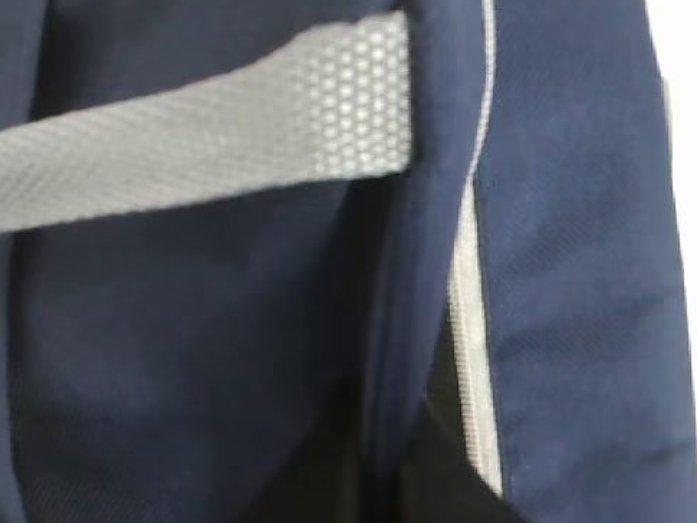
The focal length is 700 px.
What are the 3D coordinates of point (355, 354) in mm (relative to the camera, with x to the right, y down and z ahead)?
(1, 15, 113)

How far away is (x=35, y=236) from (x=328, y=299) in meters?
0.05

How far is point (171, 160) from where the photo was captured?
0.10m

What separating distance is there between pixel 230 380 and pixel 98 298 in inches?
1.00

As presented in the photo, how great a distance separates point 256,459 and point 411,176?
0.183 ft

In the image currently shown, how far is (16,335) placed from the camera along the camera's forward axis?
0.390 ft

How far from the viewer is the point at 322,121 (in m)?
0.09

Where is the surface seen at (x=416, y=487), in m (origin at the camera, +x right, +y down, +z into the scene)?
(0.008, 0.027, 0.083)

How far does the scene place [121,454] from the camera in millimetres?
120

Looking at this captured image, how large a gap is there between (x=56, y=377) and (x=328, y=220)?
52mm

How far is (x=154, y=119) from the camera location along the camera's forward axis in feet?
0.32

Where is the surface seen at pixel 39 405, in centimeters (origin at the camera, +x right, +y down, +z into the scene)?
(-5.1, 2.4, 11.9)

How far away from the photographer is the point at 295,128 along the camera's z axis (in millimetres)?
95

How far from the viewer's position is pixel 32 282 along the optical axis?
0.12m

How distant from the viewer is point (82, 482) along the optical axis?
0.12 m

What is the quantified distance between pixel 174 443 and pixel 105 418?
0.48 inches

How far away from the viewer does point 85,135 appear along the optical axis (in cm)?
10.1

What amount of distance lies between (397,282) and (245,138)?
0.094 ft
